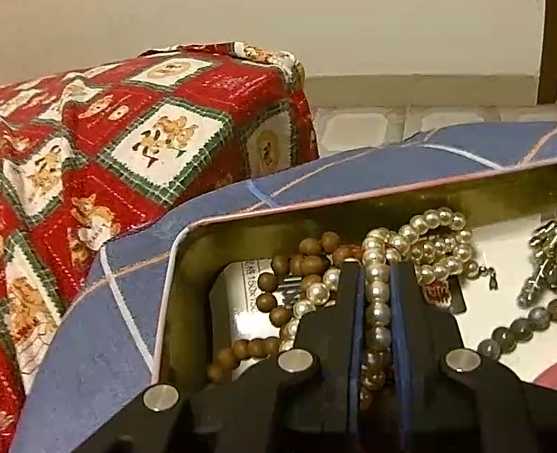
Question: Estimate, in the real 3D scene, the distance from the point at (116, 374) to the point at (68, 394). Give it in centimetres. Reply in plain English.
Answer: It comes to 2.7 cm.

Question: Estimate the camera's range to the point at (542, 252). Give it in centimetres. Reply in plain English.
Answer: Approximately 14.3 cm.

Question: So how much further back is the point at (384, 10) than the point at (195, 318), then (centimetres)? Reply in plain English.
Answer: The point at (384, 10) sits 94.6 cm further back.

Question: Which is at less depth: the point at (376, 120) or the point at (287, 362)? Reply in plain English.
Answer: It looks like the point at (287, 362) is nearer.

